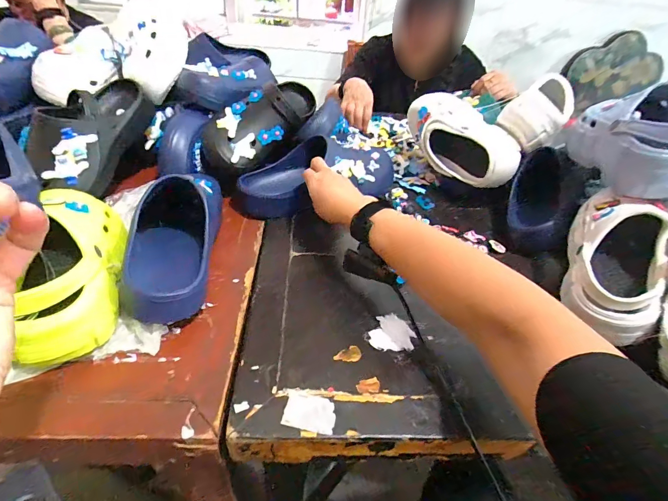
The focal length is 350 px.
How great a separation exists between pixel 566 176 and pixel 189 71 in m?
0.696

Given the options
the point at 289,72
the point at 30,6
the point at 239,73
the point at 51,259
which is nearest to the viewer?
the point at 51,259

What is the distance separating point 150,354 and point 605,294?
1.669 ft

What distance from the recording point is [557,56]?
170.4 cm

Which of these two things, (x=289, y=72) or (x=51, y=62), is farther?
(x=289, y=72)

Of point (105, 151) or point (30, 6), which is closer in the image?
point (105, 151)

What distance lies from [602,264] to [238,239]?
0.508 meters

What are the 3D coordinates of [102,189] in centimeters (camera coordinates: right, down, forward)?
(-37.6, -9.9, 57.0)

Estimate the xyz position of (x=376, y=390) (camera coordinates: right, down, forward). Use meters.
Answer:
(0.044, 0.147, 0.369)

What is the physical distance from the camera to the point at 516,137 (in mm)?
607

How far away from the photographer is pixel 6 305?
0.569 ft

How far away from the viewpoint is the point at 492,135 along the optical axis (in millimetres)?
607

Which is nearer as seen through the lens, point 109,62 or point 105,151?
point 105,151

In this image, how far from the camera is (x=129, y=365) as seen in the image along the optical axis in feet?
1.216

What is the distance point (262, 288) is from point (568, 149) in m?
0.558

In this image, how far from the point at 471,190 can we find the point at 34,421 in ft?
2.293

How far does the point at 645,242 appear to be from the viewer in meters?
0.424

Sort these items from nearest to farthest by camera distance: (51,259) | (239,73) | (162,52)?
(51,259) → (162,52) → (239,73)

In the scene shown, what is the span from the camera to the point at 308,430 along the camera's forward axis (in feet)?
1.088

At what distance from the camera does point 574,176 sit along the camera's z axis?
590mm

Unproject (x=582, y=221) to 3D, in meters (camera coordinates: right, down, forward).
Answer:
(0.354, -0.041, 0.501)

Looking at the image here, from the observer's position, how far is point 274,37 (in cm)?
170.5

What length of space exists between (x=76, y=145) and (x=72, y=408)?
1.257ft
